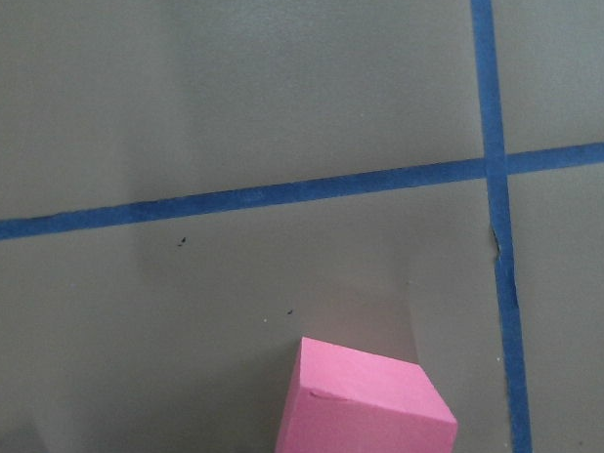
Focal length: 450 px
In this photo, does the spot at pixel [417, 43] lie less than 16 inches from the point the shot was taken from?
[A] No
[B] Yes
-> B
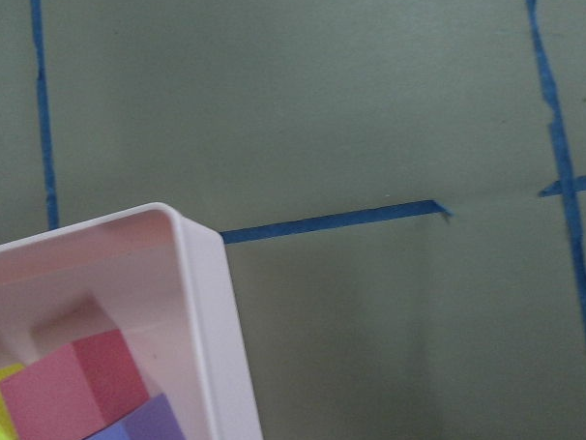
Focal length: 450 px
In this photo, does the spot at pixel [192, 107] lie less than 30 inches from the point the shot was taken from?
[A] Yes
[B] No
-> A
